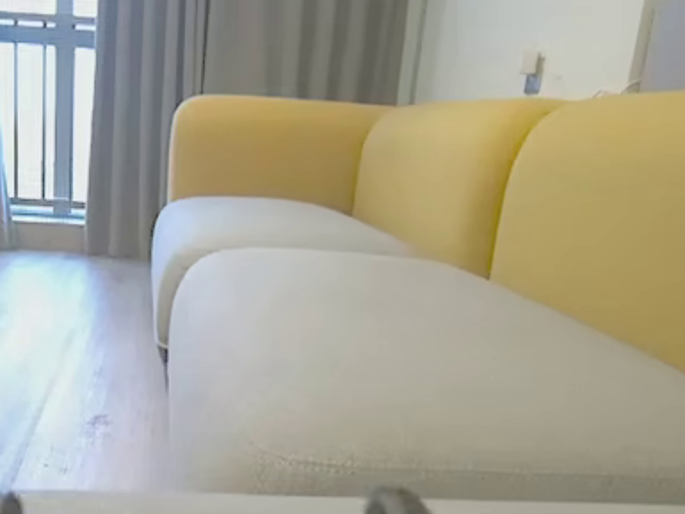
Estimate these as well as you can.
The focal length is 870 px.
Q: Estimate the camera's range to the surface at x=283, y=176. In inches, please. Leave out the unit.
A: 115.2
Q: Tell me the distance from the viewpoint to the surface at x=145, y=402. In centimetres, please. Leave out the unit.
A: 180.9
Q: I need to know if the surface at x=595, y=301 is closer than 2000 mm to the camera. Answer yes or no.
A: yes
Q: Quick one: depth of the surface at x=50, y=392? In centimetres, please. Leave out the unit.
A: 180.1
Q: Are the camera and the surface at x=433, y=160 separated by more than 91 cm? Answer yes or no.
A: yes
